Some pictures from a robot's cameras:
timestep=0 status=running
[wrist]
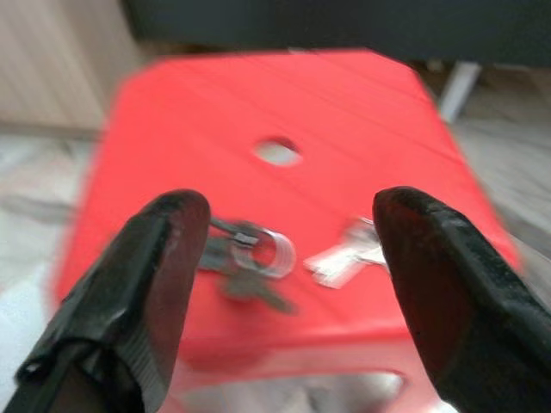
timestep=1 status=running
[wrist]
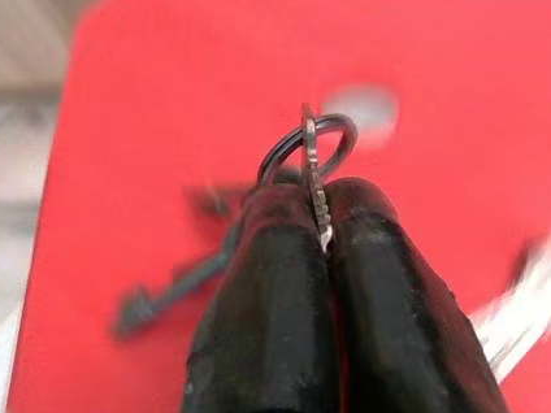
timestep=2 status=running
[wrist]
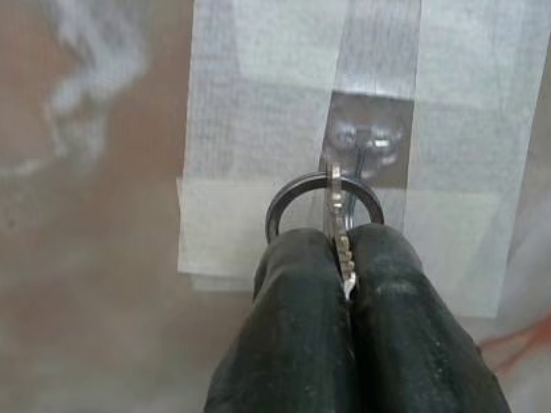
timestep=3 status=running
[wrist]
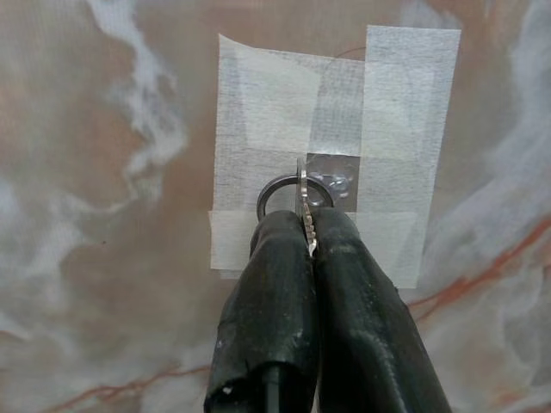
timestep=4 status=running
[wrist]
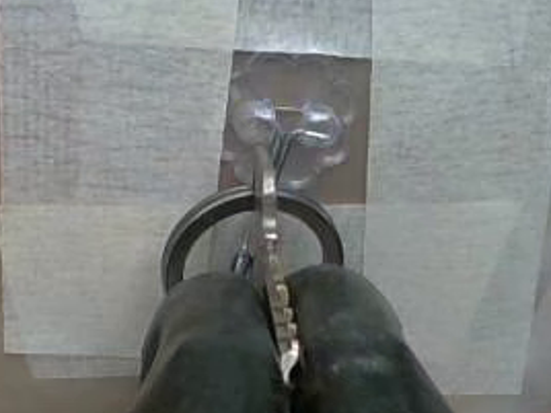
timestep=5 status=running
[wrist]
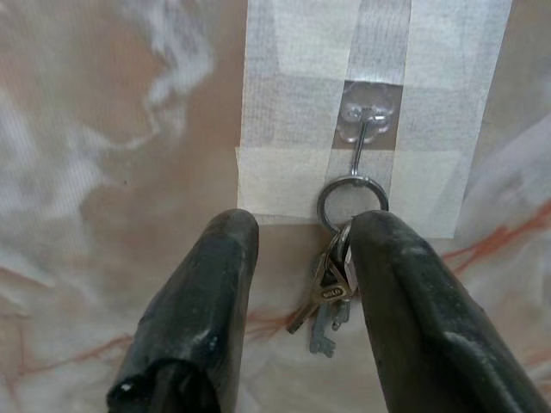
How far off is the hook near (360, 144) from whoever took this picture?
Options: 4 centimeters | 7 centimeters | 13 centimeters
13 centimeters
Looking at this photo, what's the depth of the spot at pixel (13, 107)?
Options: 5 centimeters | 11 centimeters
11 centimeters
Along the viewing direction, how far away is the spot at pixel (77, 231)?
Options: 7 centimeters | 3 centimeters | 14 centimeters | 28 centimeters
14 centimeters
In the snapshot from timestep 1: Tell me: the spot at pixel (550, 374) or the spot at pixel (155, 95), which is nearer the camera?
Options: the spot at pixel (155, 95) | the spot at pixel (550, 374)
the spot at pixel (550, 374)
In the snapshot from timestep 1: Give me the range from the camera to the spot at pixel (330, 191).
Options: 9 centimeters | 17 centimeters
9 centimeters
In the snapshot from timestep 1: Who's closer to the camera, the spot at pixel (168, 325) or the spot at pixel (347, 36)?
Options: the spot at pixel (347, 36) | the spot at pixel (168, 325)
the spot at pixel (168, 325)
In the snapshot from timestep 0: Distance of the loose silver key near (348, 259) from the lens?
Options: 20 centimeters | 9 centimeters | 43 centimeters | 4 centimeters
20 centimeters
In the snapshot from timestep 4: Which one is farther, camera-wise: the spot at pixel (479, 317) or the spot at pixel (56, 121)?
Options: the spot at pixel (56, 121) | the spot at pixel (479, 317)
the spot at pixel (479, 317)
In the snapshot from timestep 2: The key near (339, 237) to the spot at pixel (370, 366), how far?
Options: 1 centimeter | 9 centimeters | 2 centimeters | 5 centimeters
5 centimeters
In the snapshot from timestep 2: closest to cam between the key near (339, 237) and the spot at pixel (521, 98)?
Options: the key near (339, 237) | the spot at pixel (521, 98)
the key near (339, 237)
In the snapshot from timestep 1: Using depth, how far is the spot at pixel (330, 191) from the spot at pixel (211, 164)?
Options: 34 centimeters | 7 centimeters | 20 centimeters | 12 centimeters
12 centimeters
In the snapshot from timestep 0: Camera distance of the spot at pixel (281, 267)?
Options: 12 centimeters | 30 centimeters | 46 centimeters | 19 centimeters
19 centimeters
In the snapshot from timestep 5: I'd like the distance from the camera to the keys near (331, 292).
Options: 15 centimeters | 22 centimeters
15 centimeters
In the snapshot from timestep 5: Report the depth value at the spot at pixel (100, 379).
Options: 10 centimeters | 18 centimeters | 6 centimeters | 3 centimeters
18 centimeters
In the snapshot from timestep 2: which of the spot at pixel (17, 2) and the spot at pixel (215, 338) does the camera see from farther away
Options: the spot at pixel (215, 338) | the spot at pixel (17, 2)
the spot at pixel (215, 338)
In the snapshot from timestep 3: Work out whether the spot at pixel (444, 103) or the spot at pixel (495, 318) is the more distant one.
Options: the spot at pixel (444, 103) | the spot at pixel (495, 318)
the spot at pixel (495, 318)
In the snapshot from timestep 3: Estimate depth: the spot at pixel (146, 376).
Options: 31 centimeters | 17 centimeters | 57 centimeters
17 centimeters
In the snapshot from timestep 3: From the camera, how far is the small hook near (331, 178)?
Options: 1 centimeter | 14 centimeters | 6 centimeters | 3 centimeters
14 centimeters
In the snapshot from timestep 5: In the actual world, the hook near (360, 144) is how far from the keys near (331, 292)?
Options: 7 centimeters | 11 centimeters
7 centimeters
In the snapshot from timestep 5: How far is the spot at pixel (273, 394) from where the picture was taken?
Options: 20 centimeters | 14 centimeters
20 centimeters
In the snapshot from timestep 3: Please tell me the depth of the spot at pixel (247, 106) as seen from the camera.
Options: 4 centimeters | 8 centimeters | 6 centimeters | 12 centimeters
12 centimeters
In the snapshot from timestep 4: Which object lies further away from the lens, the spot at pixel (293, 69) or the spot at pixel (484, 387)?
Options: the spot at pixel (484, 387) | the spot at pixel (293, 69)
the spot at pixel (484, 387)
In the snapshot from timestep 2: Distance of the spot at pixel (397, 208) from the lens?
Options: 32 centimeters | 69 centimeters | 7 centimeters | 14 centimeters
14 centimeters
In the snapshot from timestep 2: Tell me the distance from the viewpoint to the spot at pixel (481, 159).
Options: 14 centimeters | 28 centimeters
14 centimeters
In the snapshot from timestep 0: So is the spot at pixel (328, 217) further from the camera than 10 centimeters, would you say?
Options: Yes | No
Yes
